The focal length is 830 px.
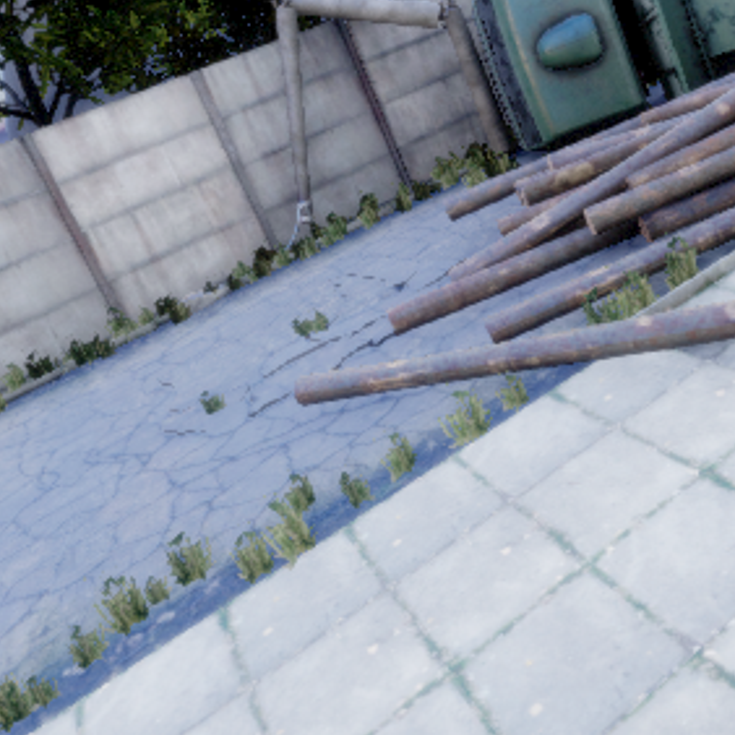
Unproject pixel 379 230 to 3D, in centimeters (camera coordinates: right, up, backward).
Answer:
(24, 250, -1500)

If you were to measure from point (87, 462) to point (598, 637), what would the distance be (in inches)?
291

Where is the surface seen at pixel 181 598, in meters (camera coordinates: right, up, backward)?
(-1.33, -1.64, -7.21)

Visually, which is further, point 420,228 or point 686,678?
point 420,228

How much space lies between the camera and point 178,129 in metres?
15.3

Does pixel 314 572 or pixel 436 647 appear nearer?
pixel 436 647

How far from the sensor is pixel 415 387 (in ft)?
27.9

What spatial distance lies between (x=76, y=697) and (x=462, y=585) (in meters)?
2.82

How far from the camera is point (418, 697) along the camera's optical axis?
5.14 m

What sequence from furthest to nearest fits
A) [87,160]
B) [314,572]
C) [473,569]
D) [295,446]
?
1. [87,160]
2. [295,446]
3. [314,572]
4. [473,569]

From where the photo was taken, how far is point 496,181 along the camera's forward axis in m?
11.2

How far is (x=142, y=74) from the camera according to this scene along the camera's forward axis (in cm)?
2007

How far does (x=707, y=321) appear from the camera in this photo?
6.63 metres

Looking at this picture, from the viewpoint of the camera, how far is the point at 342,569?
6.53 m

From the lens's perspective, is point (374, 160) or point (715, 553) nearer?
point (715, 553)

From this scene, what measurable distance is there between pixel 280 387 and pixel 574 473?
4788mm

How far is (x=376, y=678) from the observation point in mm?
5424

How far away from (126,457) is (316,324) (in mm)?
2649

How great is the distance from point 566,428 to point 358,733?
267 centimetres

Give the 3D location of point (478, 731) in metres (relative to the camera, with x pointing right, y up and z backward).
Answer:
(0.61, -1.79, -4.74)

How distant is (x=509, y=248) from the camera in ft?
32.2

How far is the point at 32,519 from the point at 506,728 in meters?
6.68

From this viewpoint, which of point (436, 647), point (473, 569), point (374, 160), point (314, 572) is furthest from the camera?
point (374, 160)
